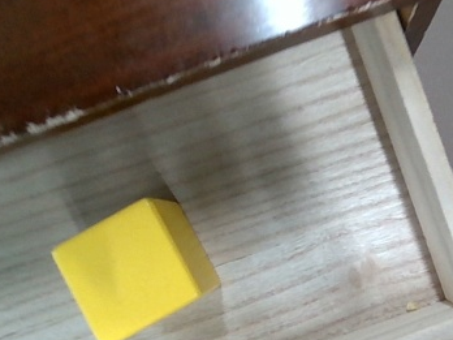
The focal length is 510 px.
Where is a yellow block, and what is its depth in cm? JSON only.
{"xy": [136, 267], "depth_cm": 21.6}
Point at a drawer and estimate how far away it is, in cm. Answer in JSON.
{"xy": [301, 158], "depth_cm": 26.3}
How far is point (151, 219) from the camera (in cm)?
21.6
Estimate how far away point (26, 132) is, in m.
0.180
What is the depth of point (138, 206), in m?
0.216
